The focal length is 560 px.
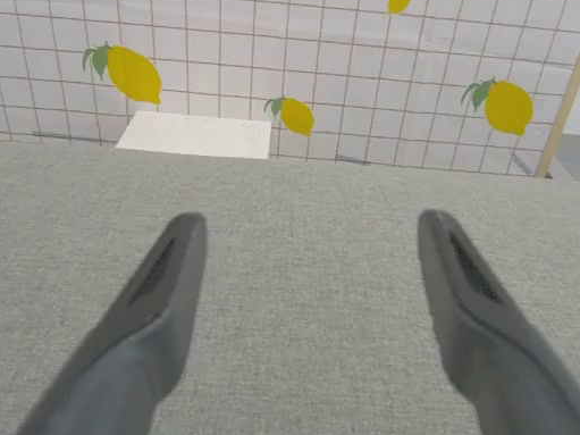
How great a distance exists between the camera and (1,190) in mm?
322

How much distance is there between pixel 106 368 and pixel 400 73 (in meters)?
0.810

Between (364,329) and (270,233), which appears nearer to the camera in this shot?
(364,329)

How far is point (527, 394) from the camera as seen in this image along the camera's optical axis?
0.230ft

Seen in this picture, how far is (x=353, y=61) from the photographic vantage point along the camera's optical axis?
81.4 cm

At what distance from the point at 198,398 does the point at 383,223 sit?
6.00 inches

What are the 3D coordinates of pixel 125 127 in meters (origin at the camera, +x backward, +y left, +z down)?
(-0.885, 0.265, -0.146)

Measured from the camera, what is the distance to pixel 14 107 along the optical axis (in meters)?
0.866

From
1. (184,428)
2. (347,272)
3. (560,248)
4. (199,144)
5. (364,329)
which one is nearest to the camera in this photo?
(184,428)

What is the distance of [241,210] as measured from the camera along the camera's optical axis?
0.317 metres

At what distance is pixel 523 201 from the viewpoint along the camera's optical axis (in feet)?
1.169

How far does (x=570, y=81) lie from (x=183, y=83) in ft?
1.929

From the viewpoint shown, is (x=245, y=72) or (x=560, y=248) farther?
(x=245, y=72)

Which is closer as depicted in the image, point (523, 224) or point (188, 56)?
point (523, 224)

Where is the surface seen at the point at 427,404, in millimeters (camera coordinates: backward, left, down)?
(-216, -53, 72)

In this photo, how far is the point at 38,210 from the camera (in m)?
0.305

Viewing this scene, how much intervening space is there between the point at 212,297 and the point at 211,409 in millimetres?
59

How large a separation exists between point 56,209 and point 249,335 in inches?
5.65

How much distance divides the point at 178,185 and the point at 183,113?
1.834 ft

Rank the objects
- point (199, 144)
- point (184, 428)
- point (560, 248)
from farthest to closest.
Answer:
point (199, 144), point (560, 248), point (184, 428)

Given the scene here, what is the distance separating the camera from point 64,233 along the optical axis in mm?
289

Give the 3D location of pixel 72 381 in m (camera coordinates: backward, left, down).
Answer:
(-0.071, 0.028, 0.021)

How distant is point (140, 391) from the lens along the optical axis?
0.077 meters
